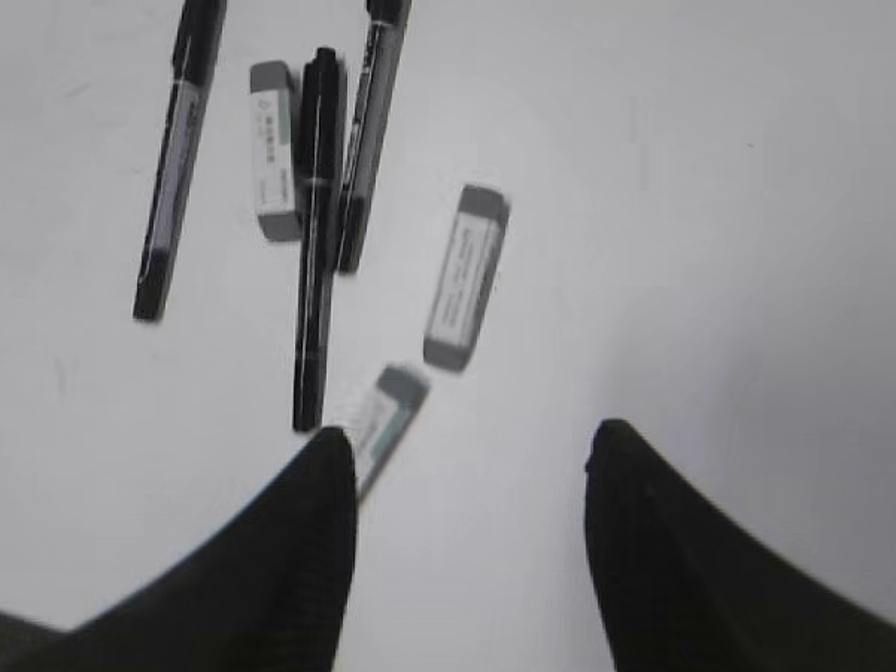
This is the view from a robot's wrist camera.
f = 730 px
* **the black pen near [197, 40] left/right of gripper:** left
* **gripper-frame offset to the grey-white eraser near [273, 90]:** left by 0.067 meters / up by 0.043 meters / forward by 0.175 meters
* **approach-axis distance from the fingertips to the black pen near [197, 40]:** 0.194 meters
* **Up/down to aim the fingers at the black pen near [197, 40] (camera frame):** up
